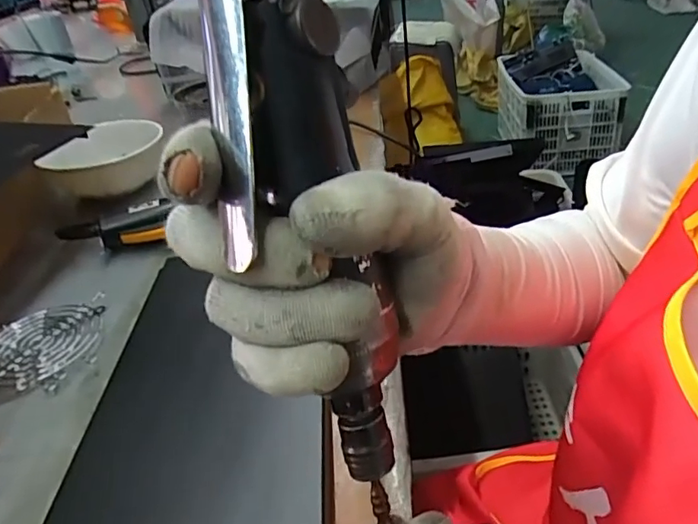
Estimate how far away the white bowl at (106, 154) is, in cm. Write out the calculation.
Opposite edges: (56, 189), (161, 125)
Physical span ≈ 15.7 cm
Span in pixels = √((161 - 56)² + (189 - 125)²) = 123 px
Focal length ≈ 530 px
Depth = focal length × physical span / span in pixels = 530 × 15.7 / 123 = 67.7 cm
